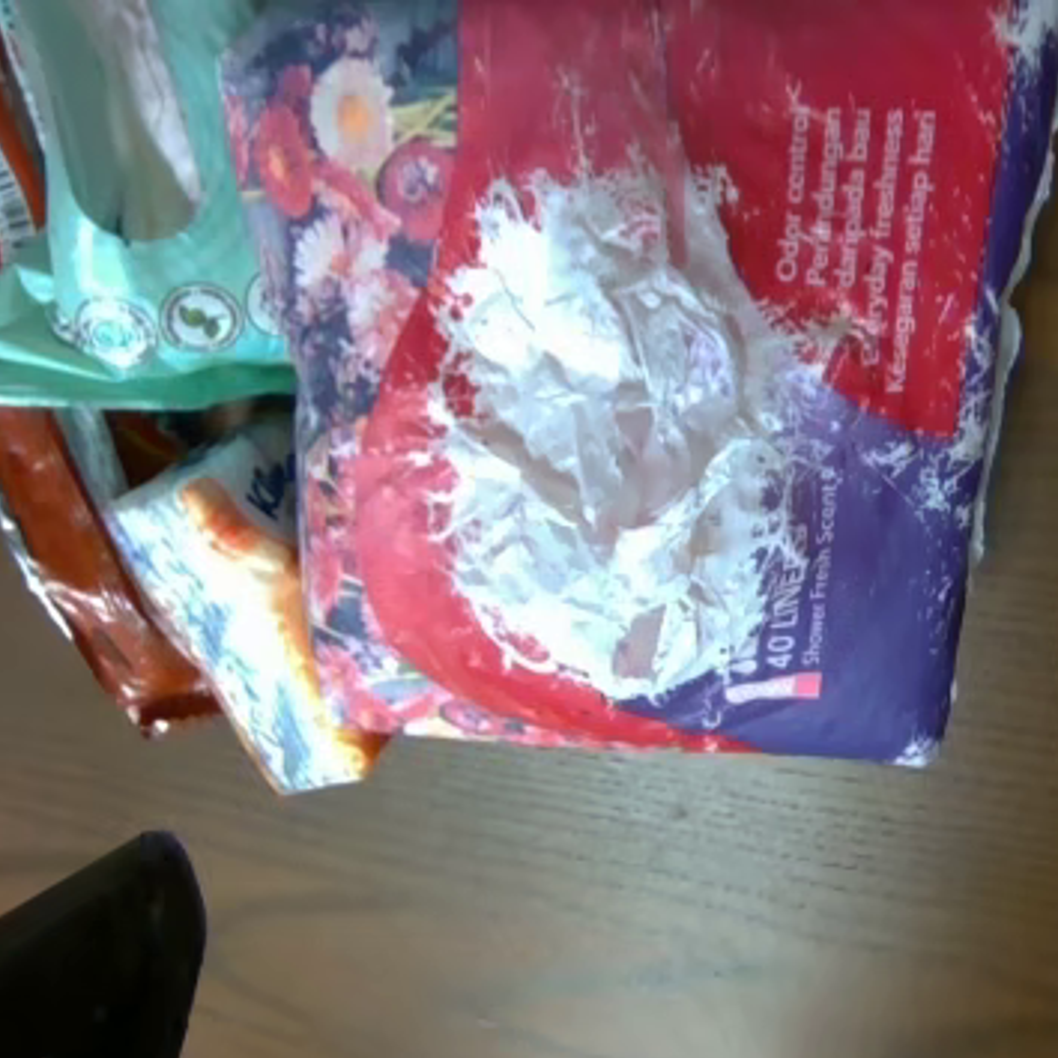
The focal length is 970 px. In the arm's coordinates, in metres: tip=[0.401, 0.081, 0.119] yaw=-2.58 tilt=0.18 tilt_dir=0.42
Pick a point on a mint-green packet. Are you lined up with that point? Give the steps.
Mint-green packet: at (118, 324)
Where the gripper would land: (729, 604)
Error right in the picture ~ -0.117 m
Error up in the picture ~ 0.035 m
Picture right, in the arm's axes = (cos(yaw), sin(yaw)) = (cos(-2.58), sin(-2.58)) = (-0.846, -0.533)
Picture up, in the arm's axes = (-sin(yaw), cos(yaw)) = (0.533, -0.846)
Move = error right * picture right + error up * picture up = -0.117 * (-0.846, -0.533) + 0.035 * (0.533, -0.846) = (0.118, 0.033) m
Target = tip + move = (0.401, 0.081) + (0.118, 0.033) = (0.519, 0.114) m
Length of the move = sqrt(0.118**2 + 0.033**2) = 0.123 m
Lined up (within 0.02 m)? 0.123 >= 0.02, so no
